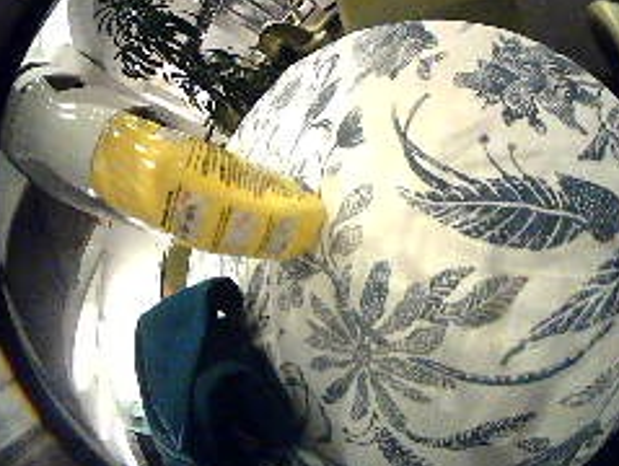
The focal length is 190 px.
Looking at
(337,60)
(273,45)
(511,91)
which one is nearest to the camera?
(511,91)

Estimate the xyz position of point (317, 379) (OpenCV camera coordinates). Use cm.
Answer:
(0.1, 10.4, 12.3)

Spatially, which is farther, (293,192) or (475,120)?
(293,192)

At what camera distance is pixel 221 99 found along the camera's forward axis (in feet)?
4.503

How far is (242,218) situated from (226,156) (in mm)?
48

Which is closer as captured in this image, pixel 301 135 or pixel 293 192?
pixel 293 192

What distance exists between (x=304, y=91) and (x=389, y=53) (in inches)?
5.14

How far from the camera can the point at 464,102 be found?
6.8cm

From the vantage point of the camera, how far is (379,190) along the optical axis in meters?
0.107

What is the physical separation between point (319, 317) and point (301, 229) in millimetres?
61

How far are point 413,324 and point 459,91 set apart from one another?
0.419 ft

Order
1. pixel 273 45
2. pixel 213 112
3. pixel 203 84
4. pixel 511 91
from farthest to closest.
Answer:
pixel 273 45 > pixel 213 112 > pixel 203 84 > pixel 511 91

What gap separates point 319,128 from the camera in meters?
0.168

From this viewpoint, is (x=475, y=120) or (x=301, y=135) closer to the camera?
(x=475, y=120)

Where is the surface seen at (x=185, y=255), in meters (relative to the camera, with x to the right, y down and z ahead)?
(-0.847, 0.170, 1.250)

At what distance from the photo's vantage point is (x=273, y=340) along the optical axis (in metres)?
0.171

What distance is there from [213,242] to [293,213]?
4.6 cm

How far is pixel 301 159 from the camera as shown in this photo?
18.1 cm

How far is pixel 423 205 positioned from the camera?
3.34 inches

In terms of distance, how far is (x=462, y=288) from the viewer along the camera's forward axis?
6.6cm

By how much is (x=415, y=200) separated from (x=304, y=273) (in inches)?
3.75

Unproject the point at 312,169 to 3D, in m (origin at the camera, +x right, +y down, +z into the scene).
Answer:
(0.001, -0.055, 0.164)

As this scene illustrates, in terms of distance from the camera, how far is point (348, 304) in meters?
0.113
